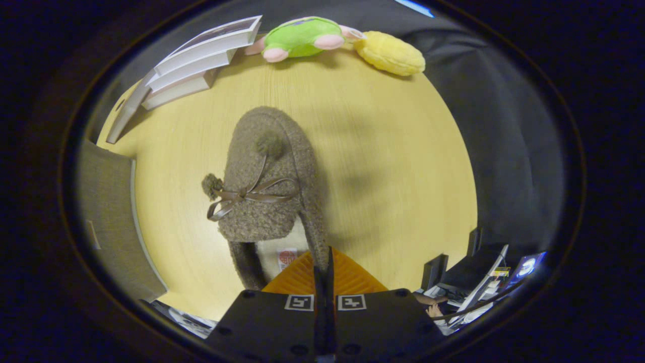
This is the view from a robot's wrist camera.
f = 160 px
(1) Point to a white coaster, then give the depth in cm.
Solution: Not in the image.
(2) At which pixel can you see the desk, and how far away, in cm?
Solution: (392, 167), 22.8 centimeters
